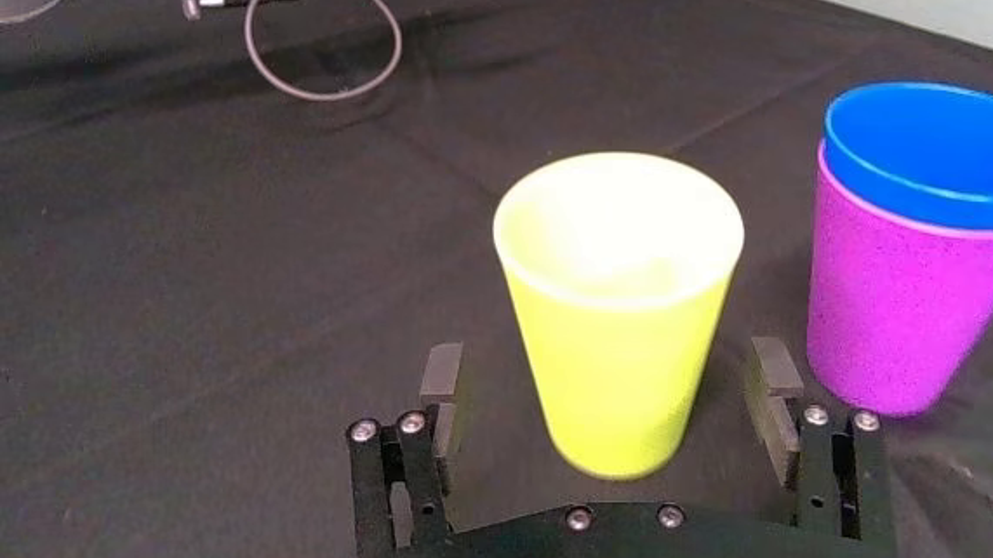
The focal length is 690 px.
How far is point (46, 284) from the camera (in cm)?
28.7
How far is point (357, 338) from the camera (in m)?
0.258
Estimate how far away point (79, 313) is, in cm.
27.2
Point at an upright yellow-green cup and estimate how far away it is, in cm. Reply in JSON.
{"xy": [618, 313], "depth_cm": 15.1}
